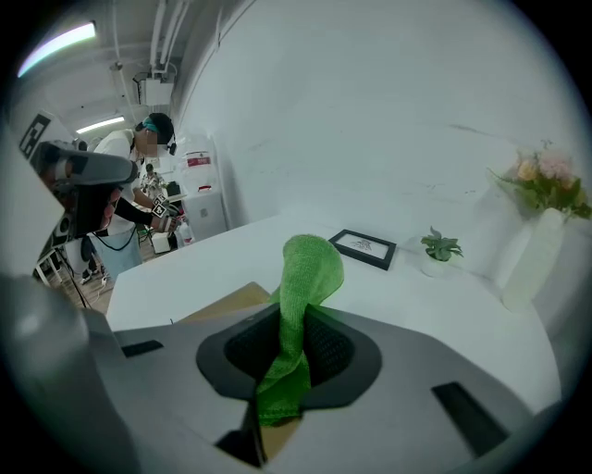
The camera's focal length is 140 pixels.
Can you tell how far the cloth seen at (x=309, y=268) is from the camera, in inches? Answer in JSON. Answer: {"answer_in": 4.0}
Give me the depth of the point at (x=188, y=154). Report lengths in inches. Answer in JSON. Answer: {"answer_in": 31.6}
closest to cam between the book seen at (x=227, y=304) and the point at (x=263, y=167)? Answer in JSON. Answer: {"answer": "book seen at (x=227, y=304)"}
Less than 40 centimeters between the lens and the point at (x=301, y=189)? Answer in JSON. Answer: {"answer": false}
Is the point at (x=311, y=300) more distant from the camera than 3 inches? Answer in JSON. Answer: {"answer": true}
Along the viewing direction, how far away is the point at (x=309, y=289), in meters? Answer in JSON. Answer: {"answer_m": 0.099}
